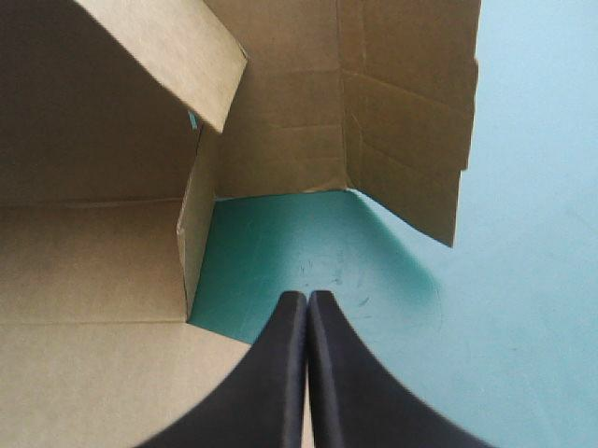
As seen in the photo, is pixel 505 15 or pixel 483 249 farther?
pixel 505 15

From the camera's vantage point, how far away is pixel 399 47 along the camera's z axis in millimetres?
248

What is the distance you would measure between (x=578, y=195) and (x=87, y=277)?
13.66 inches

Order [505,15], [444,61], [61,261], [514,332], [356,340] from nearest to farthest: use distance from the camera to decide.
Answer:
[356,340], [444,61], [514,332], [61,261], [505,15]

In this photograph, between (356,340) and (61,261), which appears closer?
(356,340)

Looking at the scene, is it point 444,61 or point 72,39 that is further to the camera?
point 72,39

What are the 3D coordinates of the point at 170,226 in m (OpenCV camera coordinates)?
(-0.095, 0.018, 0.343)

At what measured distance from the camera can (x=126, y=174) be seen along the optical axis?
13.90 inches

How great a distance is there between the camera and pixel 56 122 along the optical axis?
1.064 feet

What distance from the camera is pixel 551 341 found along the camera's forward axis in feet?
0.883

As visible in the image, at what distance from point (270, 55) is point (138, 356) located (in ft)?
0.660

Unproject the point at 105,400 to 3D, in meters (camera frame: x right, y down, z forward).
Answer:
(-0.110, 0.114, 0.266)

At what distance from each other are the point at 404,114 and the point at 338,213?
3.66 inches

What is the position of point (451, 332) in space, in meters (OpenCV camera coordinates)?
(0.091, 0.078, 0.277)

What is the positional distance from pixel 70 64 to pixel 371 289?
24.0 cm

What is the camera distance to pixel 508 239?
0.311 m

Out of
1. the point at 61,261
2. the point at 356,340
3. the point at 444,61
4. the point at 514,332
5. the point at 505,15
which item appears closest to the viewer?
the point at 356,340

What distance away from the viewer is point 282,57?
29.0cm

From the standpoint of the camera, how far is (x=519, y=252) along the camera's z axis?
30.4 cm

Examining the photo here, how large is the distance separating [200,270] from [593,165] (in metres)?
0.294

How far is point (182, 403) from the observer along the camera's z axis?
262 mm

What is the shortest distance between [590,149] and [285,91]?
23.6 cm

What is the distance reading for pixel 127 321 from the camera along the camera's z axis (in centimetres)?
29.6
